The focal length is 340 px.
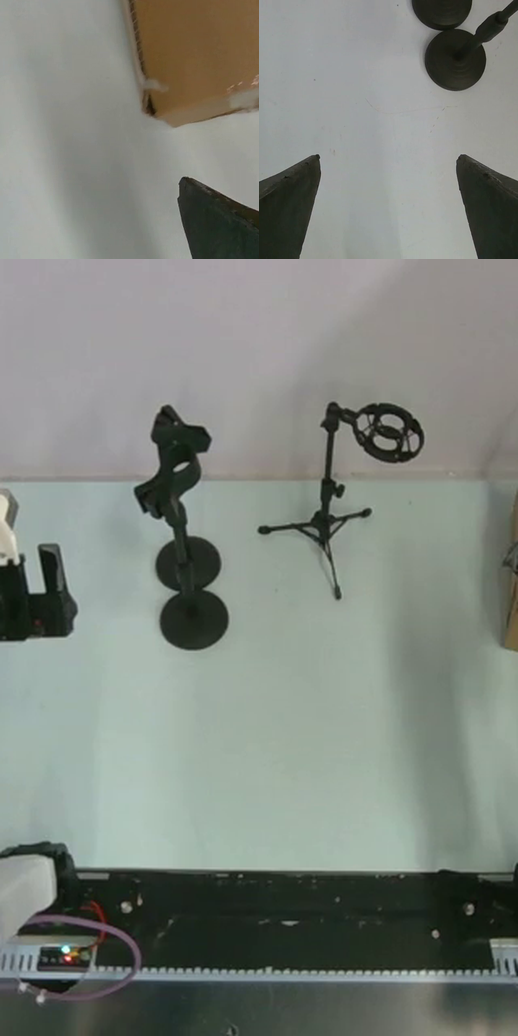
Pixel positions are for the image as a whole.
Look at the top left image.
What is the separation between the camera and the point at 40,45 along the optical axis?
18.80 inches

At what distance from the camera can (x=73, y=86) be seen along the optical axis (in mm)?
455

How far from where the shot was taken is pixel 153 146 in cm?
41.8

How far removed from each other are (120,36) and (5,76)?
0.595 feet

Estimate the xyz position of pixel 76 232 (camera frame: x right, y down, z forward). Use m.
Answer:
(-0.070, 0.135, 0.427)

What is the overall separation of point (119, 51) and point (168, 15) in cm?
16.1

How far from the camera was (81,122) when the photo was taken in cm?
44.6

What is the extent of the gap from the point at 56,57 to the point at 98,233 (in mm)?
246

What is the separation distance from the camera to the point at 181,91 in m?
0.285

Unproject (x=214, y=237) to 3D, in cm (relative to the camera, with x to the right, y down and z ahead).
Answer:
(2.8, 3.6, 11.4)

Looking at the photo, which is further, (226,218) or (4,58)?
(4,58)

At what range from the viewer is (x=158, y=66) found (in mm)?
290

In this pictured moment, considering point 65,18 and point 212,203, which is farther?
point 65,18

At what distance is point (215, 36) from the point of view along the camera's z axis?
0.924ft

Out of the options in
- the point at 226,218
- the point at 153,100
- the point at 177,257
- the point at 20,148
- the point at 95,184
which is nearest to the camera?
the point at 226,218

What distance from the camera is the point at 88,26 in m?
0.461

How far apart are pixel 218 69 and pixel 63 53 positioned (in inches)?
9.95

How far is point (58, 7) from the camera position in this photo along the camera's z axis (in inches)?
18.81

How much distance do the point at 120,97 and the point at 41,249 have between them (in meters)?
0.230

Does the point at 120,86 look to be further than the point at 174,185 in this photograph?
Yes

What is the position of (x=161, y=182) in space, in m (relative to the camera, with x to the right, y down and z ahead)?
(0.037, 0.064, 0.409)

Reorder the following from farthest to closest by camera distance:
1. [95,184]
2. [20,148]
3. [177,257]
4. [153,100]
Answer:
1. [20,148]
2. [95,184]
3. [177,257]
4. [153,100]

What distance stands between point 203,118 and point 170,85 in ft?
0.375
